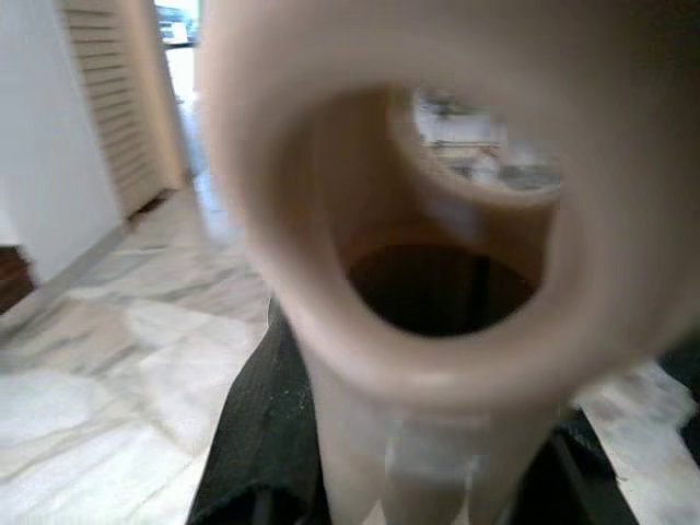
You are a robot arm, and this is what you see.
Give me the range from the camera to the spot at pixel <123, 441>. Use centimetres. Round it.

About 101 cm from the camera.

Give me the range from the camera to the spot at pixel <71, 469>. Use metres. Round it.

About 0.95 m.

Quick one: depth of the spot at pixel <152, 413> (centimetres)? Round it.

Looks like 107 cm.

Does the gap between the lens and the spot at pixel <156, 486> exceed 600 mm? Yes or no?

Yes.

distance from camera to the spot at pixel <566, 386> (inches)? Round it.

That's 2 in.

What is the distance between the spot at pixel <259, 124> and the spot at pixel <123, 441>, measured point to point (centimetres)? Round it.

Straight line: 115 cm.

